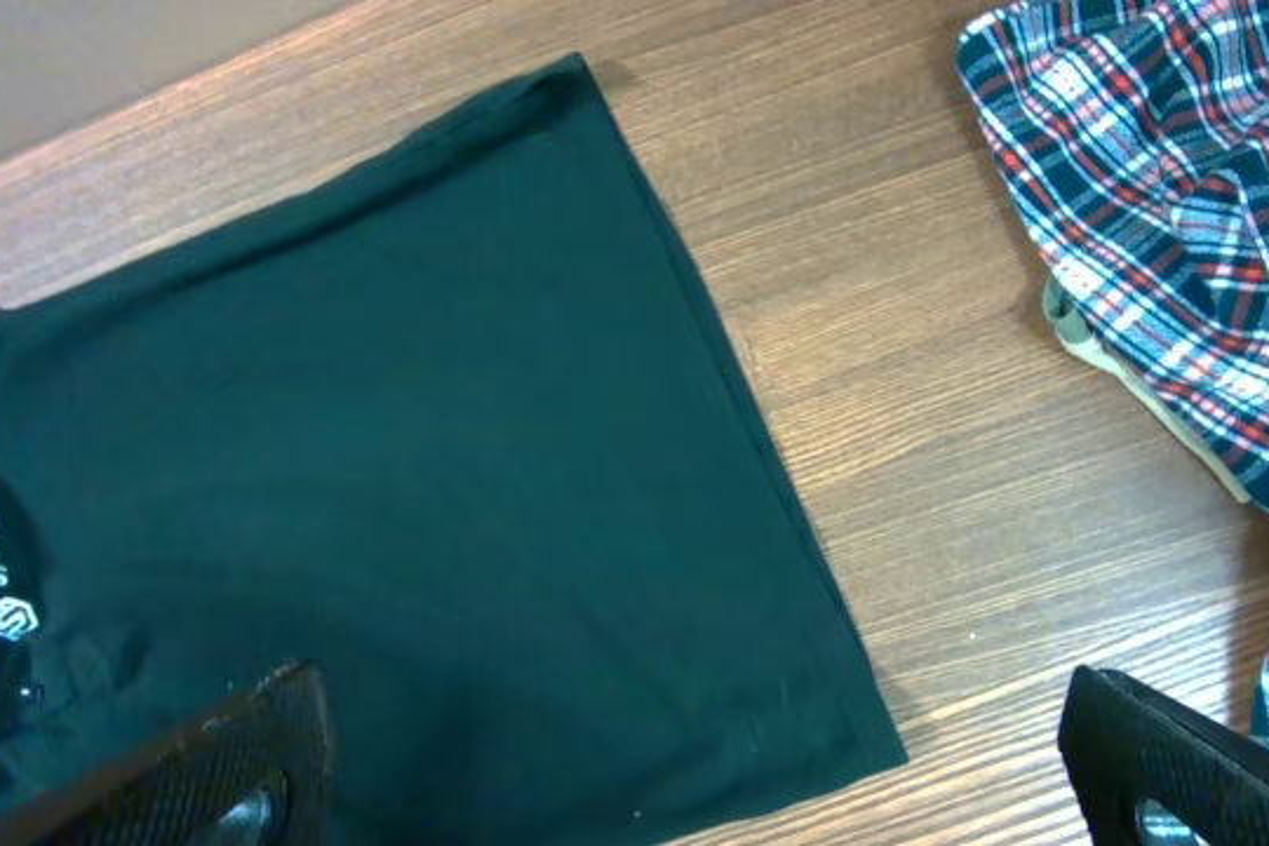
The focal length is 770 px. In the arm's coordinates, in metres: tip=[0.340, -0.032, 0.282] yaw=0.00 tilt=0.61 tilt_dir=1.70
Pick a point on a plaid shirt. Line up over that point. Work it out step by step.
Plaid shirt: pixel (1230, 137)
Spot straight below the gripper: (768, 594)
Offset right in the image ≈ 0.223 m
Offset up in the image ≈ 0.217 m
Image right, in the arm's axes = (cos(yaw), sin(yaw)) = (cos(0.00), sin(0.00)) = (1.000, 0.000)
Image up, in the arm's axes = (-sin(yaw), cos(yaw)) = (0.000, 1.000)
Move = offset right × image right + offset up × image up = 0.223 × (1.000, 0.000) + 0.217 × (0.000, 1.000) = (0.223, 0.217) m
Goal = tip + move = (0.340, -0.032) + (0.223, 0.217) = (0.563, 0.185) m
Distance to move = √(0.223² + 0.217²) = 0.311 m
Already lined up (within 0.02 m)? 0.311 ≥ 0.02, so no
